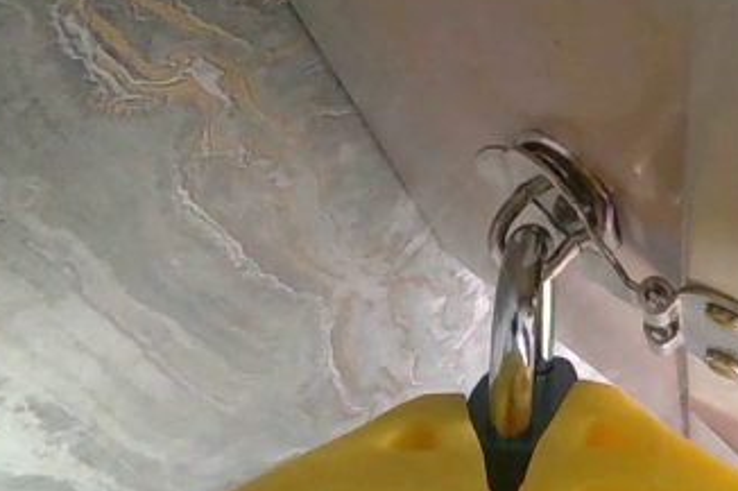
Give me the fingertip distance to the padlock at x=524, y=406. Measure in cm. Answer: 1.2 cm
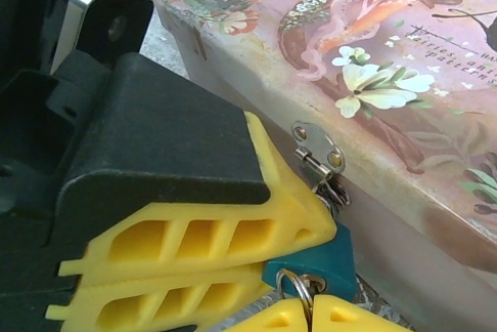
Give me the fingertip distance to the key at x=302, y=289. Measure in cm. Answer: 0.7 cm
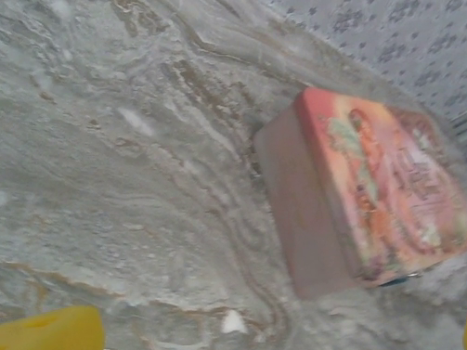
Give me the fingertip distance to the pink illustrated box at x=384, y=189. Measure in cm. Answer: 26.5 cm
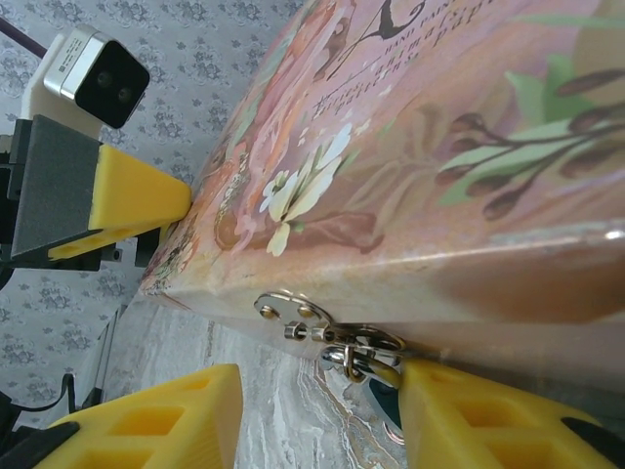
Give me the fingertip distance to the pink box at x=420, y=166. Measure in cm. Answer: 6.1 cm
